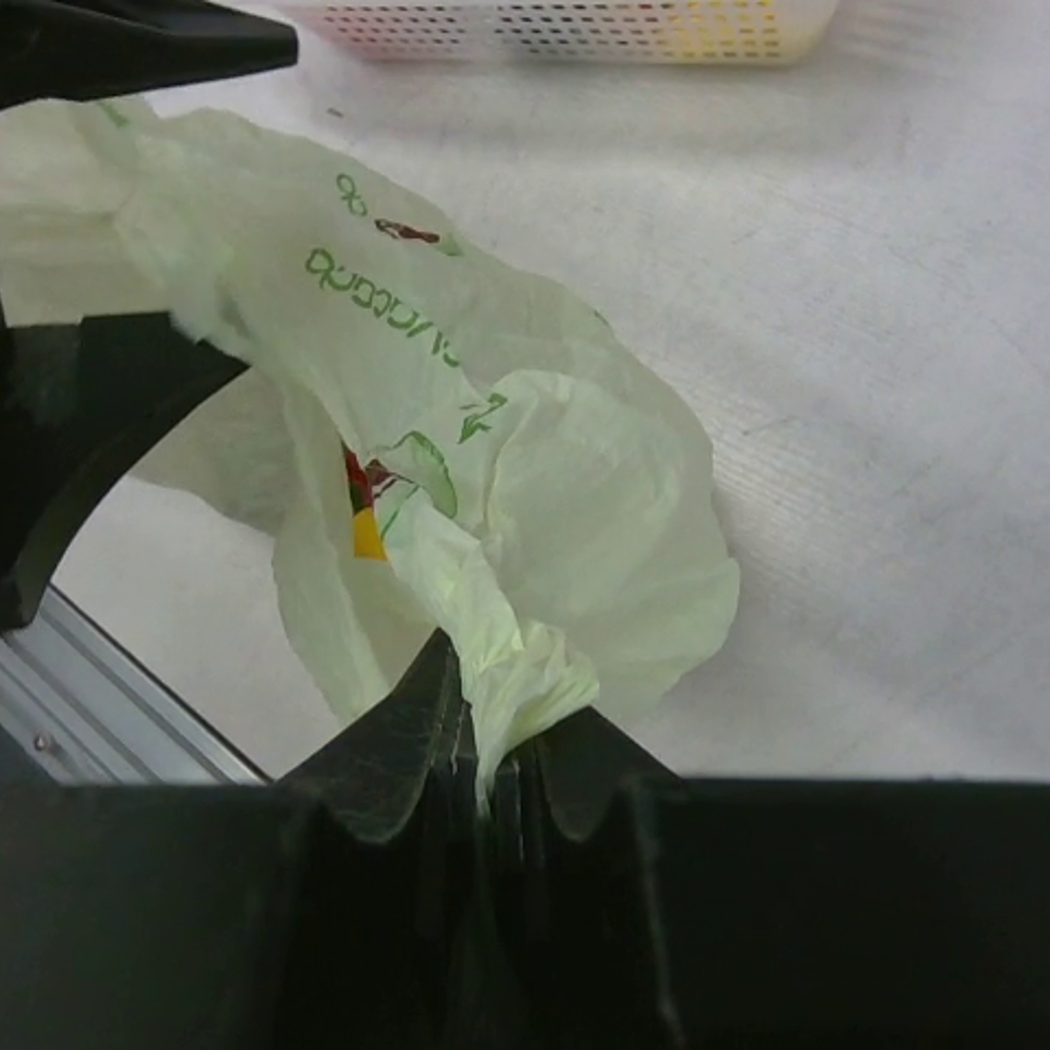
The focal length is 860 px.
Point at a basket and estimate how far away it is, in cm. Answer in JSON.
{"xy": [672, 31], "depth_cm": 40.8}
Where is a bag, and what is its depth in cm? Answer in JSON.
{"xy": [462, 464], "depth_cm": 17.1}
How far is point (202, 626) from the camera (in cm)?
50.5
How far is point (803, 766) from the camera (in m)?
0.388
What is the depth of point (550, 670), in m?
0.108
